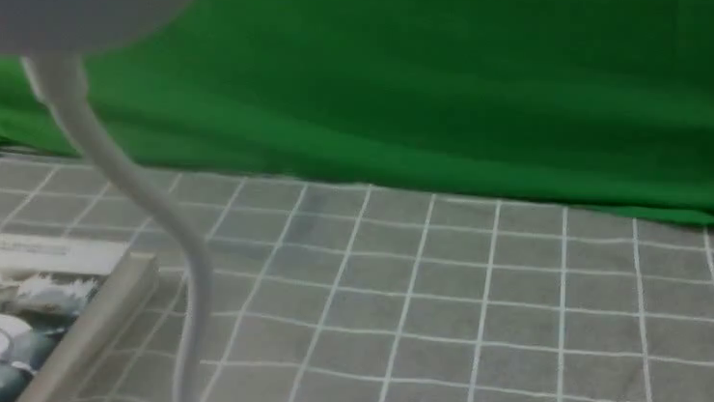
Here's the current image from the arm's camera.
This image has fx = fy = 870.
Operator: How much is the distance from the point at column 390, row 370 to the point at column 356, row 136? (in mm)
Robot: 213 mm
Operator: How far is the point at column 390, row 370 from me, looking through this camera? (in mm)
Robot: 476 mm
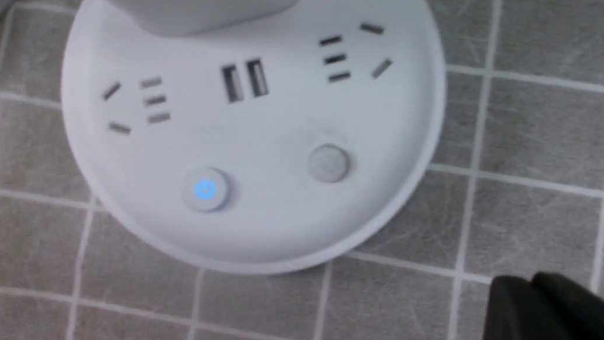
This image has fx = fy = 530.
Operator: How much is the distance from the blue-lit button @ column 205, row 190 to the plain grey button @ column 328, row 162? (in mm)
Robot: 41 mm
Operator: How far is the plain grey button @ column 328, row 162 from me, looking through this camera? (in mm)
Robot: 171 mm
